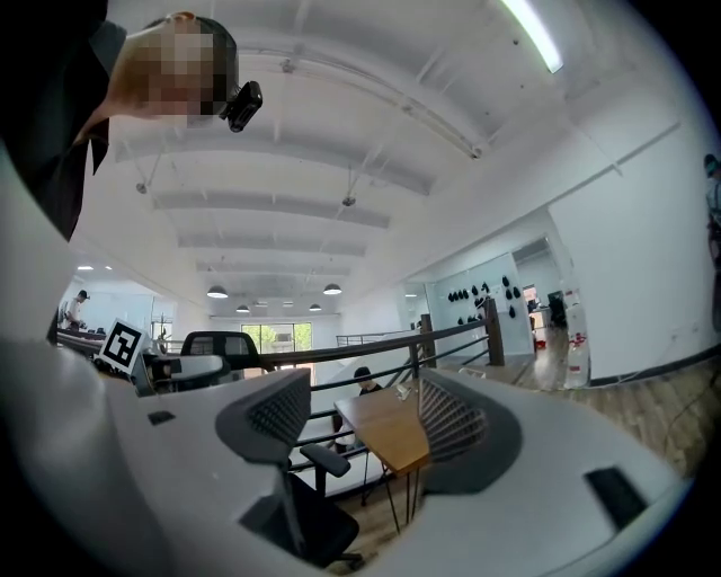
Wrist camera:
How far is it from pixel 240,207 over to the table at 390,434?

approximately 4.0 m

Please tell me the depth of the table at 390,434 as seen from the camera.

approximately 0.5 m

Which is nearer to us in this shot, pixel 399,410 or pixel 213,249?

pixel 399,410

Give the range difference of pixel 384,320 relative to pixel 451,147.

approximately 2.7 m

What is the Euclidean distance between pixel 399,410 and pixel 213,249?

approximately 5.5 m

